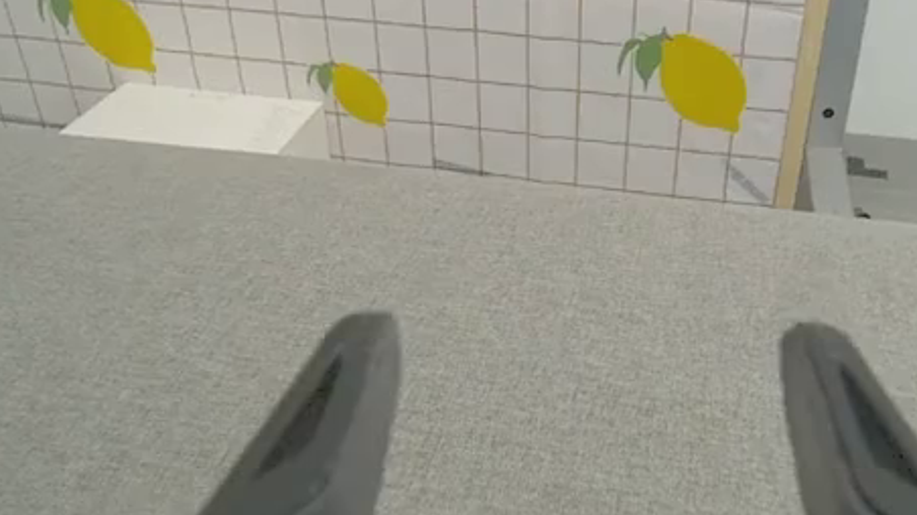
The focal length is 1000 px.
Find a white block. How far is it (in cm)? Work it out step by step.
Location: (151, 112)
Opposite edges: (90, 108), (326, 130)
Span in the image = sqrt((326 - 90)^2 + (130 - 108)^2) = 237 px
Real span ≈ 23.1 cm
Distance = focal length * real span / span in the image = 1000 * 23.1 / 237 = 97.5 cm
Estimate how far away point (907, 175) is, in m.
1.104
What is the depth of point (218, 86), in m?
0.997
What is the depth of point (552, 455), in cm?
29.0
